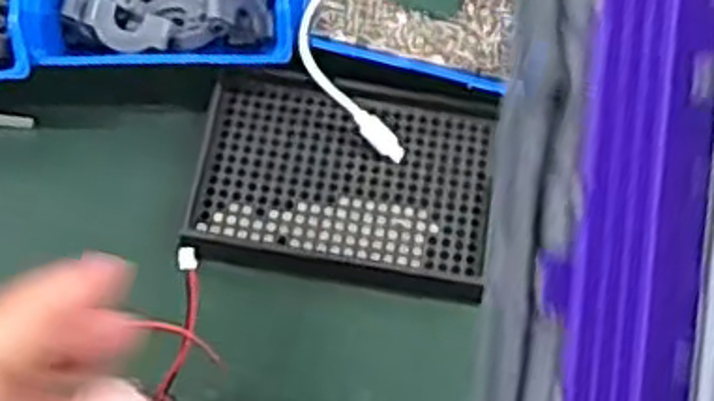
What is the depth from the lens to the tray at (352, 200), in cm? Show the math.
Edge pixels: (198, 158), (489, 206)
Real size across the line of sight ≈ 13.2 cm
Size in pixels = √((489 − 198)² + (206 − 158)²) = 295 px
Focal length ≈ 1080 px
Distance = focal length × real size ÷ size in pixels = 1080 × 13.2 ÷ 295 = 48.3 cm
